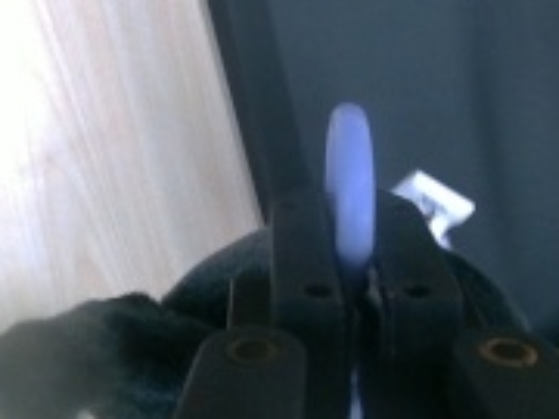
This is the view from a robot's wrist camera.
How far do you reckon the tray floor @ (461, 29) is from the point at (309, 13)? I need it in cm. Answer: 5.7 centimetres.
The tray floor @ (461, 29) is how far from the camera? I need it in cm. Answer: 25.0 centimetres.
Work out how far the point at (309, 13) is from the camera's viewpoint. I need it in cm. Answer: 25.3 centimetres.
